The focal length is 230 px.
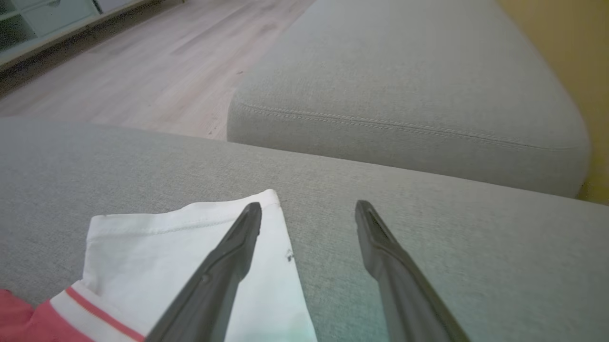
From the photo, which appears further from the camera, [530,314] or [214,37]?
[214,37]

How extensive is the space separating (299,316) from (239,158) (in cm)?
16.5

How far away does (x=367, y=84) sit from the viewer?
1.135ft

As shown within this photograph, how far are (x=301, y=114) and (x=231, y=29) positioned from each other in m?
1.67

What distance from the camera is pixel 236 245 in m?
0.08

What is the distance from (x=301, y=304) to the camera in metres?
0.14

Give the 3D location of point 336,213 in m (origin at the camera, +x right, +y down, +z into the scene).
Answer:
(0.025, 0.018, 0.184)

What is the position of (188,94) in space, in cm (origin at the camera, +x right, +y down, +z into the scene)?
(-53.5, -44.3, 107.2)

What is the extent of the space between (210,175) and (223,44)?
5.119 feet

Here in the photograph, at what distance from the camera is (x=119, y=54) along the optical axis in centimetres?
146.0

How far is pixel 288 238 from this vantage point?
0.17 m

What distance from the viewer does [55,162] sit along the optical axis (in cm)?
24.7

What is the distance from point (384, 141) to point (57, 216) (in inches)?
14.21

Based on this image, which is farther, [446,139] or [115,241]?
[446,139]

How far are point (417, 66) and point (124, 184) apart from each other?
0.41 metres

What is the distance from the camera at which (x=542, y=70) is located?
0.36 metres

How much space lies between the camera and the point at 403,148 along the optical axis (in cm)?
32.4

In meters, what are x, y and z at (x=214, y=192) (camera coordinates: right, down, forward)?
(-0.078, 0.002, 0.202)

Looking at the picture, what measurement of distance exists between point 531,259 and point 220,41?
5.865 feet

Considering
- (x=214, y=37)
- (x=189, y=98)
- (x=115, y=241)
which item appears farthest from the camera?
(x=214, y=37)

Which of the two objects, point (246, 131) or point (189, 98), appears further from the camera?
point (189, 98)

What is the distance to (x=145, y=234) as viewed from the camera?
0.547ft

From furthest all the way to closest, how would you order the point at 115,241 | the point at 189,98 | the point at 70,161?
1. the point at 189,98
2. the point at 70,161
3. the point at 115,241
